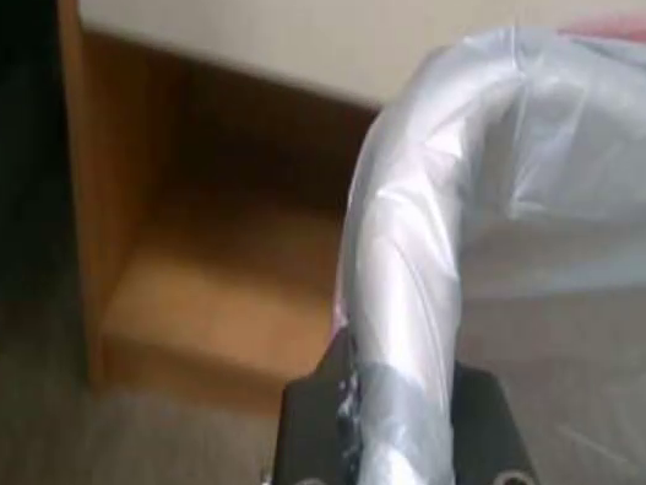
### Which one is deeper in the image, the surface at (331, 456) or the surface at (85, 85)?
the surface at (85, 85)

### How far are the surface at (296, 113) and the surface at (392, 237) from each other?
about 66.2 centimetres

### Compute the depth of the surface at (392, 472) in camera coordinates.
about 9.9 centimetres

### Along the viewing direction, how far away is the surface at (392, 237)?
about 11.5 centimetres

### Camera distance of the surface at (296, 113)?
about 76.5 centimetres

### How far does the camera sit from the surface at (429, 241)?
about 11.4 centimetres

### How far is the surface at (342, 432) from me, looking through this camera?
about 11.3 centimetres

